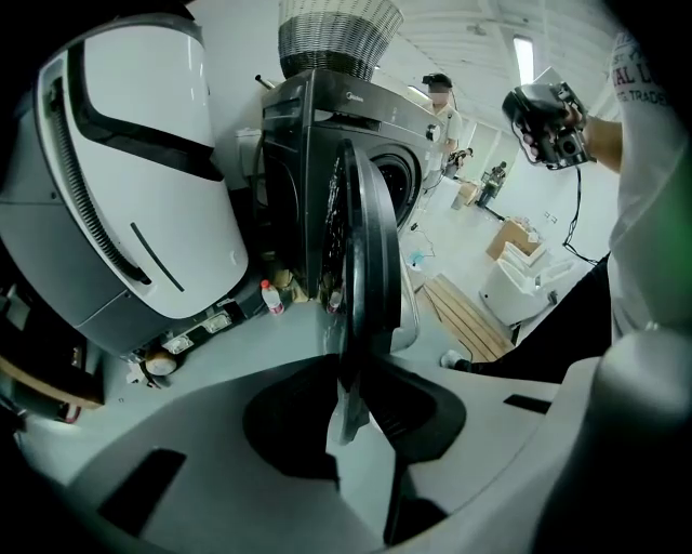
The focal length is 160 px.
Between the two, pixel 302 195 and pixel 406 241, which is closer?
pixel 302 195

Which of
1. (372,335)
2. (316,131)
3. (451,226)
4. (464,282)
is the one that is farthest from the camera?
(451,226)

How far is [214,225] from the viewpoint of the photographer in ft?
1.230

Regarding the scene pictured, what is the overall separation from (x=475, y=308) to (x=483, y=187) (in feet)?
14.960

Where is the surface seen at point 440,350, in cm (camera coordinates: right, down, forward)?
(47.7, 37.7, 71.6)

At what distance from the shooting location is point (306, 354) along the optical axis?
635 mm

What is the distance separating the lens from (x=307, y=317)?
0.743 meters

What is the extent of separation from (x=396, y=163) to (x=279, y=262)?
0.776m

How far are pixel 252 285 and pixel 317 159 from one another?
500mm

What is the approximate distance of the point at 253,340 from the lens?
2.060 ft

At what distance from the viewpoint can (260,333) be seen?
25.64 inches

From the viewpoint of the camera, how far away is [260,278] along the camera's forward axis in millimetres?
621

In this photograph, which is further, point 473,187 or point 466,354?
point 473,187

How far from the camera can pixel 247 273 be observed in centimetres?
58.1

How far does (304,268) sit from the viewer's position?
631mm

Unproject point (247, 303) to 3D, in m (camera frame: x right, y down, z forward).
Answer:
(-0.389, 0.110, 0.580)

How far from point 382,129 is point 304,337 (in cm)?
79.7

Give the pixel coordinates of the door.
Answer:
(367,254)
